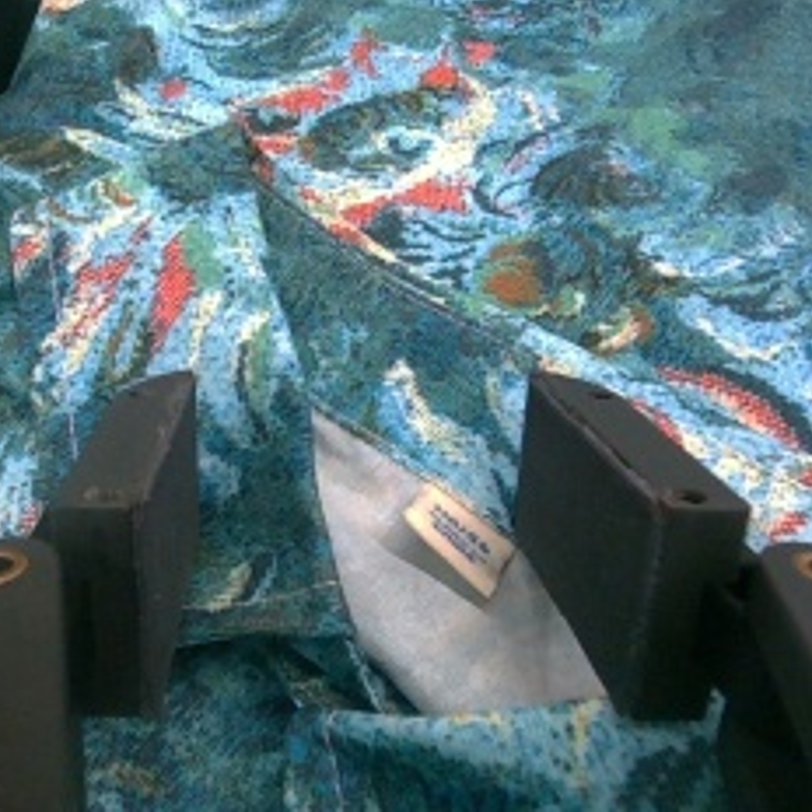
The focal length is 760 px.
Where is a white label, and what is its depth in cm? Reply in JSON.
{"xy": [460, 537], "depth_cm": 9.2}
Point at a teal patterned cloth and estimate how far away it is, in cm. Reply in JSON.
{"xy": [362, 190], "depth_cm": 14.9}
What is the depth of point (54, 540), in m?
0.068
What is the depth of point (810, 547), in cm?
6.7
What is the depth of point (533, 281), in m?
0.133
